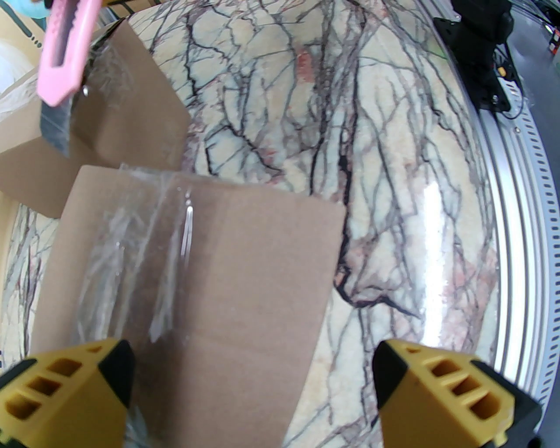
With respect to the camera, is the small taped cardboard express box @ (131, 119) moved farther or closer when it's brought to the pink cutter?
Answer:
closer
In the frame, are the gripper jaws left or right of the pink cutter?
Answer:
right
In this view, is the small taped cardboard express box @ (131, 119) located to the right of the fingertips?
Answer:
no
